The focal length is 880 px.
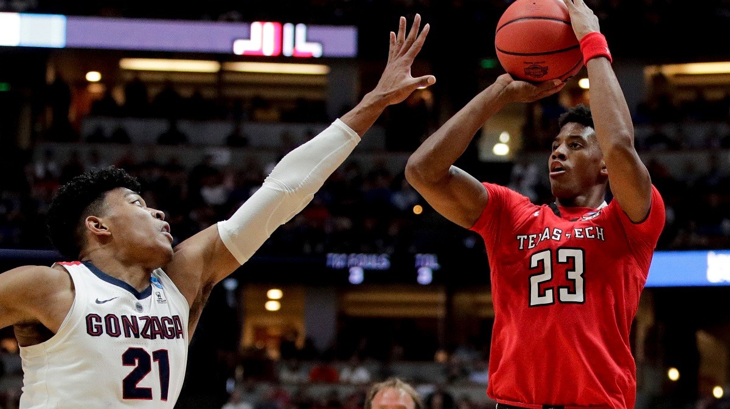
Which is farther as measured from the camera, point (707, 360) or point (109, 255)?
point (707, 360)

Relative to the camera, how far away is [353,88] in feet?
70.1

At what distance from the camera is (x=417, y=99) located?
67.2 feet

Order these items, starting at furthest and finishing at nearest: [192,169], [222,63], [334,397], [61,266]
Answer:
1. [222,63]
2. [192,169]
3. [334,397]
4. [61,266]

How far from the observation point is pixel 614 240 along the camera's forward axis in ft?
12.0

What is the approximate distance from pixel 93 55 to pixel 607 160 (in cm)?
2091

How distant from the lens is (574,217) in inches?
151

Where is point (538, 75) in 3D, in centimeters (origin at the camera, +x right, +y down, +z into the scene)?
(76, -56, 385)

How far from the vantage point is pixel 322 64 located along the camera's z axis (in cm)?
2200

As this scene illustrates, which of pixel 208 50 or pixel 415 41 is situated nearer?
pixel 415 41

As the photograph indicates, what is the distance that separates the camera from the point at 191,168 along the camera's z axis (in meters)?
18.4

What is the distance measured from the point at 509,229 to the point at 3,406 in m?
11.9

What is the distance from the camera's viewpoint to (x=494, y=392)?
364 cm

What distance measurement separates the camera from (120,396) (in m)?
3.10

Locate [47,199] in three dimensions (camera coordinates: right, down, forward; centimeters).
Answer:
(-589, -8, 1634)

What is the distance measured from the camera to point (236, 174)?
17.9 metres

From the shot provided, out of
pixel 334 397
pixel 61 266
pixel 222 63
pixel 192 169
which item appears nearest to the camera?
pixel 61 266

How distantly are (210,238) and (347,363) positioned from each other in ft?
40.9

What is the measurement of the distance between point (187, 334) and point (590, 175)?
1873 millimetres

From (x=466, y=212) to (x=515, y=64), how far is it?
69 cm

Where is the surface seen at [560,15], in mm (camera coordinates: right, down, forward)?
(869, -840, 3912)

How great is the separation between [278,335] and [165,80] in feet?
23.3

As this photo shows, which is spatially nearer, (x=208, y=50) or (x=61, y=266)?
(x=61, y=266)
